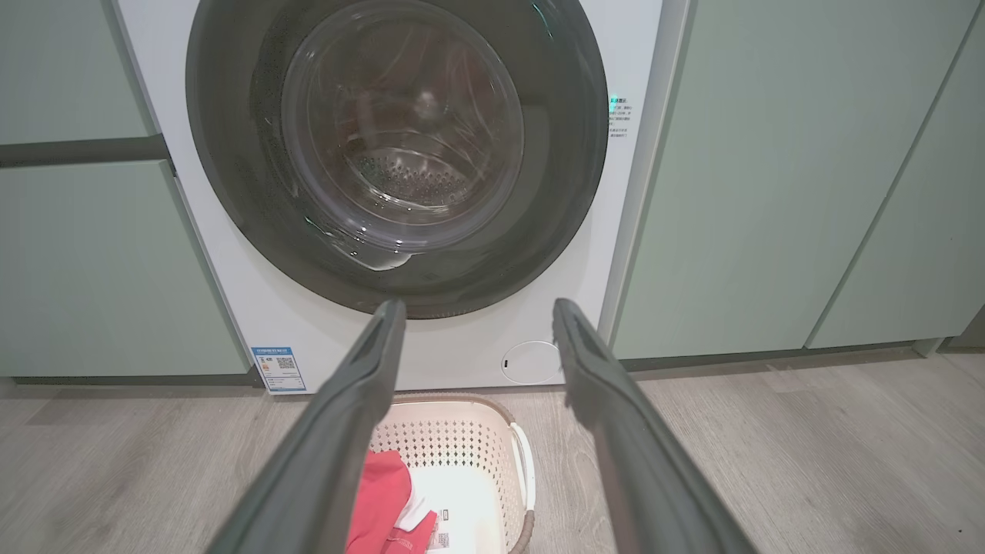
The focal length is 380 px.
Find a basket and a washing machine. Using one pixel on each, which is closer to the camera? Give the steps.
Basket: pixel (456, 437), depth ~ 57.2 cm
Washing machine: pixel (398, 131), depth ~ 49.2 cm
Compare the depths: 49.2 < 57.2
Closer: washing machine
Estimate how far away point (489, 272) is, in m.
0.54
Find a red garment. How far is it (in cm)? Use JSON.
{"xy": [385, 483], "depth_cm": 47.3}
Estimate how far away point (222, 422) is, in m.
0.68
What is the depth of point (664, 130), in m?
0.49
